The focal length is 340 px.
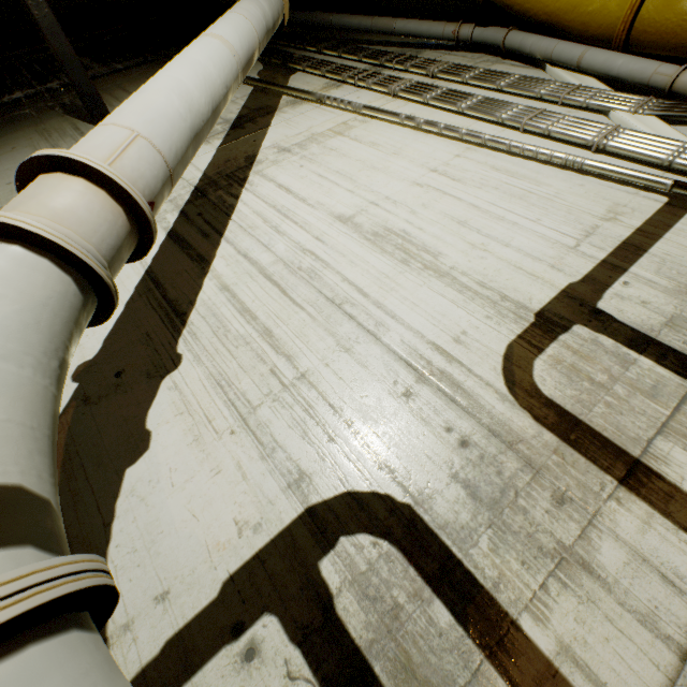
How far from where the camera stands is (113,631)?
1.56 m

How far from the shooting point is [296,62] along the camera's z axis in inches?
255

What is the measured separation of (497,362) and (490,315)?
0.41 m

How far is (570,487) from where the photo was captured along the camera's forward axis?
1.73 m

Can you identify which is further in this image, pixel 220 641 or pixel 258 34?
pixel 258 34

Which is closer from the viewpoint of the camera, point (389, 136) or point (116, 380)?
point (116, 380)

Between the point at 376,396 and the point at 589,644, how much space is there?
141cm

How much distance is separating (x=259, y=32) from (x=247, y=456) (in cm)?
476

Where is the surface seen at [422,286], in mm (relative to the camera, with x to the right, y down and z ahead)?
(623, -454, 2713)

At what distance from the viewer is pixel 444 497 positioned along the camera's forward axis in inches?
69.4

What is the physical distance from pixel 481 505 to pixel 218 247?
9.95ft

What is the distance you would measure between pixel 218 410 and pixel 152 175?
147cm

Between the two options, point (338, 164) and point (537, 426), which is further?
point (338, 164)

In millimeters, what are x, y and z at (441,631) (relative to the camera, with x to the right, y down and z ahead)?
(414, 1214, 1447)

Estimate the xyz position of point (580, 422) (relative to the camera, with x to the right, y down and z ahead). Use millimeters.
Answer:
(1327, 442, 1926)

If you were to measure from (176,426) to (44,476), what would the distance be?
1119mm

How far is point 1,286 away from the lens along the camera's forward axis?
1.25 metres

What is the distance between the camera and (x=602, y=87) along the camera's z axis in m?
4.44

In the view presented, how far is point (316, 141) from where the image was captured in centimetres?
458

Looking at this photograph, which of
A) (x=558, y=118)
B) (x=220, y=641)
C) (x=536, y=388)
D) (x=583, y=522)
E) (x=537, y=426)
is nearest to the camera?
(x=220, y=641)

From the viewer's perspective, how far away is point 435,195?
348cm

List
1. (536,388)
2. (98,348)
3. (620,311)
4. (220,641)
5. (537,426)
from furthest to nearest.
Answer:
(98,348)
(620,311)
(536,388)
(537,426)
(220,641)

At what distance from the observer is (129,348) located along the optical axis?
263cm
